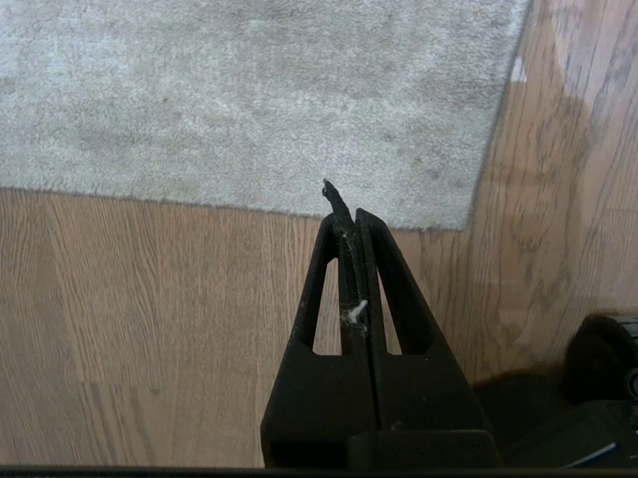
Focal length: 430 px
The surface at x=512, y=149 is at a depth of 464 mm.
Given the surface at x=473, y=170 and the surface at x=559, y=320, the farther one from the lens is the surface at x=559, y=320.
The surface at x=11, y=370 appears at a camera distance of 607 mm.
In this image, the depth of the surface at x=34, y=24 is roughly 417 mm.
